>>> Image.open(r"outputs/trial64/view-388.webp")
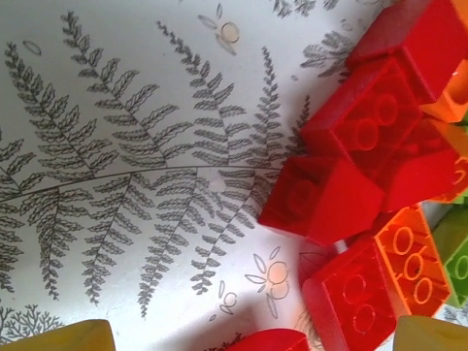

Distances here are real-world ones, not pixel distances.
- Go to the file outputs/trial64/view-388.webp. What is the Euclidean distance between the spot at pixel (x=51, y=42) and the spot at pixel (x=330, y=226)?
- 0.11 meters
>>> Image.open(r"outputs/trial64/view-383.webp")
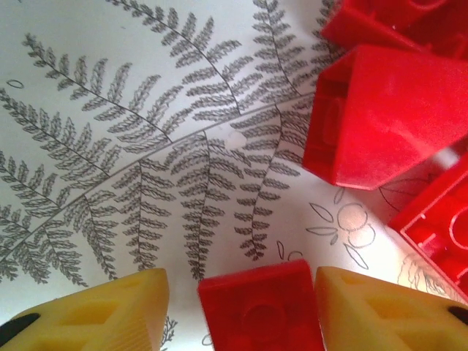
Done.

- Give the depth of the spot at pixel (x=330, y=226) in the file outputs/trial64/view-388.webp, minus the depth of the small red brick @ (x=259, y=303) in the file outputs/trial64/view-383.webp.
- 0.05 meters
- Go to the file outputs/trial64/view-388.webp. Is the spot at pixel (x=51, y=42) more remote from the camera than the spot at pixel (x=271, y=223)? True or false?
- false
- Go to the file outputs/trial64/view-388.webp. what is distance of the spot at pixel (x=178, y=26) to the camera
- 0.14 meters
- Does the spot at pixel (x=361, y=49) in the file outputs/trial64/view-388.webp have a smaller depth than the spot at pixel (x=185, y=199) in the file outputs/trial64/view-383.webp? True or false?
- false
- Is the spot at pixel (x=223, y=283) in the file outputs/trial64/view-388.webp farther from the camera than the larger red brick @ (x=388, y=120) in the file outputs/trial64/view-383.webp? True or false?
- true
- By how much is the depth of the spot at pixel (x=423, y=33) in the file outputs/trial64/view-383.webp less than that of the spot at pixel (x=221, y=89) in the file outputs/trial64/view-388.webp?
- 0.07 meters
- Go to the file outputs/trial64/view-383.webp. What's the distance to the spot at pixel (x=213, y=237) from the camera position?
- 0.10 meters
